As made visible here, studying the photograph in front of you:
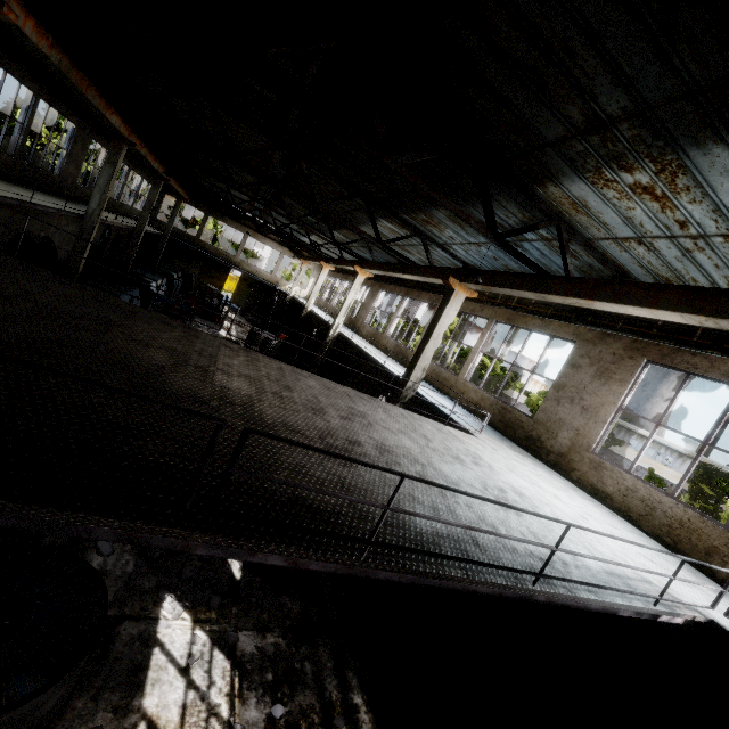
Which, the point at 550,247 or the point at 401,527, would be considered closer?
the point at 401,527

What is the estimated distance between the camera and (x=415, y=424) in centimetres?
732

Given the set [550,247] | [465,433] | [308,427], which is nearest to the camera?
[308,427]

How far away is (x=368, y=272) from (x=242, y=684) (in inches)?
726

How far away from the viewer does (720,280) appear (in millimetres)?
7703

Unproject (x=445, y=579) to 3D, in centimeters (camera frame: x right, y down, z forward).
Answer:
(64, 168, 284)

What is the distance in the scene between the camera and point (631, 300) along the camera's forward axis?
654 centimetres

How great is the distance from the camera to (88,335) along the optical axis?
3.94 meters

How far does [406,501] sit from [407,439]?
7.53ft

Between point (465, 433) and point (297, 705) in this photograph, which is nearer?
point (297, 705)

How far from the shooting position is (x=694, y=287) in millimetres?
5750

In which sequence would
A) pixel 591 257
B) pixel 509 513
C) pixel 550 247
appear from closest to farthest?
pixel 509 513 → pixel 591 257 → pixel 550 247

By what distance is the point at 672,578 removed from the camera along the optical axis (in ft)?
13.4

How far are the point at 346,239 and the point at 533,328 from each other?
16.2 metres

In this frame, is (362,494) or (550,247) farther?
(550,247)

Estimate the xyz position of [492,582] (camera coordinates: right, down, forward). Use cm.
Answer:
(107, 182, 304)

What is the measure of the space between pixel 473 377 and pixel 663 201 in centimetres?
3009

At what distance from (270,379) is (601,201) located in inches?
282

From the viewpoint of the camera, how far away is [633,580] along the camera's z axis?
468cm

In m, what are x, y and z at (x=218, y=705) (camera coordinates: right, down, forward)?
(-1.98, 4.61, 4.93)

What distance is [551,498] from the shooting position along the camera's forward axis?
22.3 ft

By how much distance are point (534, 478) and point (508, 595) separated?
4954mm

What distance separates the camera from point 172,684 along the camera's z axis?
4918 millimetres
